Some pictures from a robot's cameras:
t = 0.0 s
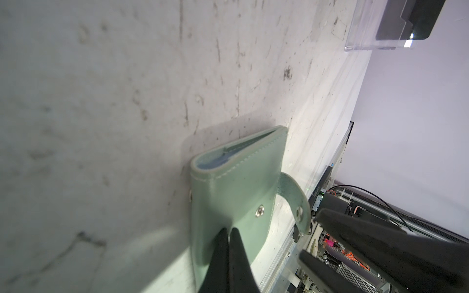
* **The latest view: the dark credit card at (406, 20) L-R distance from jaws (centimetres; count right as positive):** 20.5
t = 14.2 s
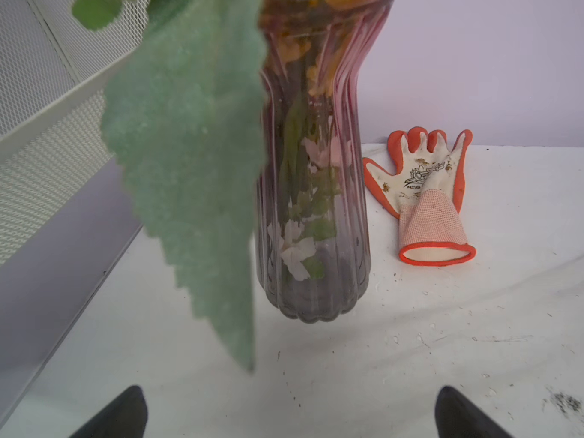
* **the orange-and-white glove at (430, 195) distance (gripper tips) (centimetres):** 27.6
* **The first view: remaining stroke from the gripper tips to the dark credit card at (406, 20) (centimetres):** 16.9
